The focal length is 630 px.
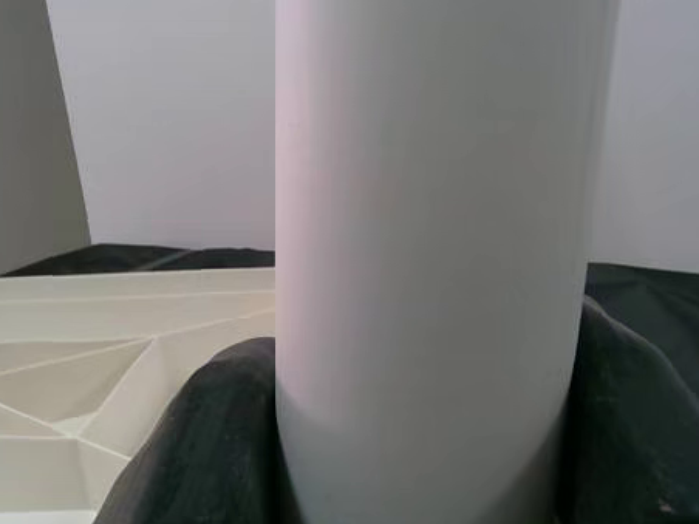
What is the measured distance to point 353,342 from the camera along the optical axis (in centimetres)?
6.4

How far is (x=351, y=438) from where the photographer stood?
2.56 inches

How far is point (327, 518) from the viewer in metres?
0.068

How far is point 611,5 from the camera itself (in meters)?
0.064

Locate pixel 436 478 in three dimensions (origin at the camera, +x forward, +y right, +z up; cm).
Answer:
(6.4, 0.9, -2.3)

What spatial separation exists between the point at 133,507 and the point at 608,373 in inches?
2.00

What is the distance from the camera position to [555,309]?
0.215 ft

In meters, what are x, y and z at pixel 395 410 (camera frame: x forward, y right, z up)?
(0.063, 0.005, -0.015)

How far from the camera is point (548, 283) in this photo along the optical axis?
0.210 ft

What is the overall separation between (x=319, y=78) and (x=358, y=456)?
0.130 ft

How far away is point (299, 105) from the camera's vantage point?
0.220ft

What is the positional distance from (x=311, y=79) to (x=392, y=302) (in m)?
0.024

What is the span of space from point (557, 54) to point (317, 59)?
0.024m

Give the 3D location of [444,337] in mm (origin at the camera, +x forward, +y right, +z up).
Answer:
(62, 9, -8)

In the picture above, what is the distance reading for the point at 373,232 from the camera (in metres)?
0.062

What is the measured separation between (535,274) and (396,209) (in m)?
0.016

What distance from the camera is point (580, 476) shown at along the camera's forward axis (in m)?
0.067
